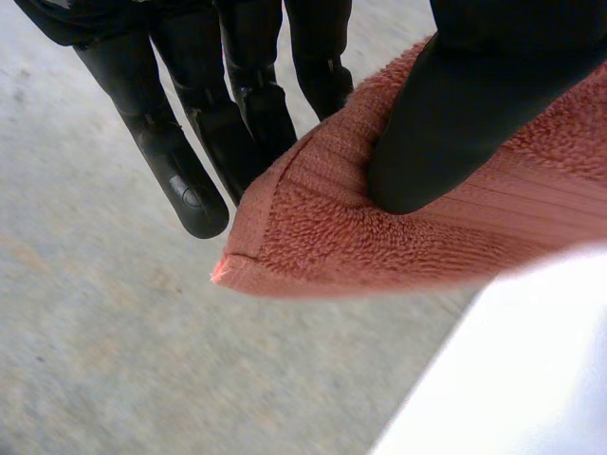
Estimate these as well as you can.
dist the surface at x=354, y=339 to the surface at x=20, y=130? Roughly 616 millimetres in a straight line.
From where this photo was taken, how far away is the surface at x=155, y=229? It's roughly 574 millimetres from the lens.
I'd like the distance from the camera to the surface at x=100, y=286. It's about 556 millimetres away.
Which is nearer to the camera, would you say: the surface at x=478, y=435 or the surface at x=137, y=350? Pretty sure it's the surface at x=478, y=435.
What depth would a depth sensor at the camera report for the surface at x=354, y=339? Roughly 576 millimetres from the viewpoint.
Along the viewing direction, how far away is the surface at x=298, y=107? I'd estimate 620 millimetres.
